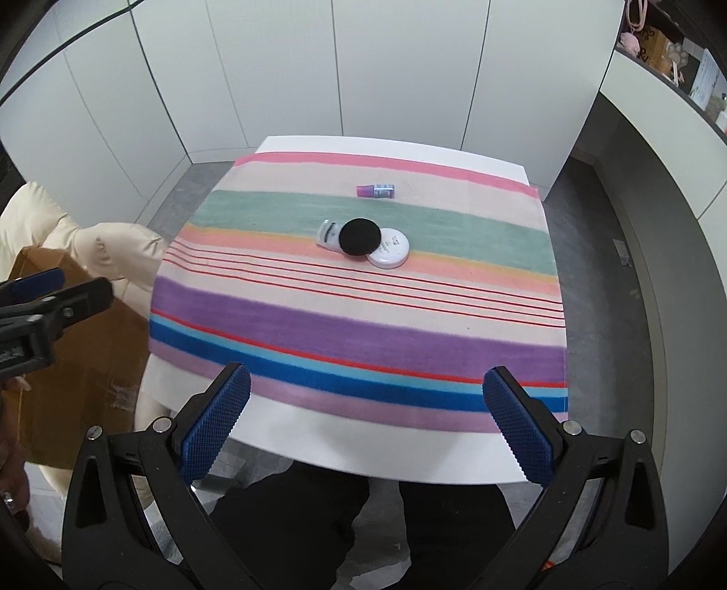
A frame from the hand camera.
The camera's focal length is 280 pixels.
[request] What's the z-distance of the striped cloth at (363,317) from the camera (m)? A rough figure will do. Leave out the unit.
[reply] 0.33
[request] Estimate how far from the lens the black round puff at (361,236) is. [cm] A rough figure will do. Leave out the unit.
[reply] 35
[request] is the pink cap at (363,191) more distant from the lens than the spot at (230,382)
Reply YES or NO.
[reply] YES.
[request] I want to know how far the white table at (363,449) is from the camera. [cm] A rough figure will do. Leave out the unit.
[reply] 26
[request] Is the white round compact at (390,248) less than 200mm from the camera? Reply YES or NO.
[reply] NO.
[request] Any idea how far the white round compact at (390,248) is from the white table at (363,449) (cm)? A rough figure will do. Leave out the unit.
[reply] 24
